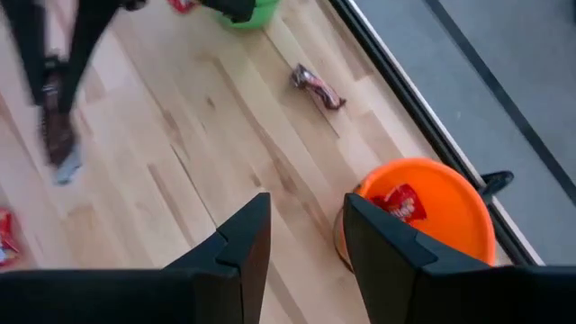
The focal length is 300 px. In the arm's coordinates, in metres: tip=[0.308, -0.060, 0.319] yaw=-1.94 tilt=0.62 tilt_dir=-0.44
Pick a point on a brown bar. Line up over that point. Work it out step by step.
Brown bar: at (317, 87)
Where the gripper would land: (283, 230)
Offset right in the picture ≈ 0.051 m
Offset up in the picture ≈ 0.216 m
Picture right, in the arm's axes = (cos(yaw), sin(yaw)) = (cos(-1.94), sin(-1.94)) = (-0.361, -0.933)
Picture up, in the arm's axes = (-sin(yaw), cos(yaw)) = (0.933, -0.361)
Move = offset right × picture right + offset up × picture up = 0.051 × (-0.361, -0.933) + 0.216 × (0.933, -0.361) = (0.183, -0.126) m
Target = tip + move = (0.308, -0.060) + (0.183, -0.126) = (0.491, -0.186) m
Distance to move = √(0.183² + (-0.126)²) = 0.222 m
Lined up before the move (within 0.02 m)? 0.222 ≥ 0.02, so no
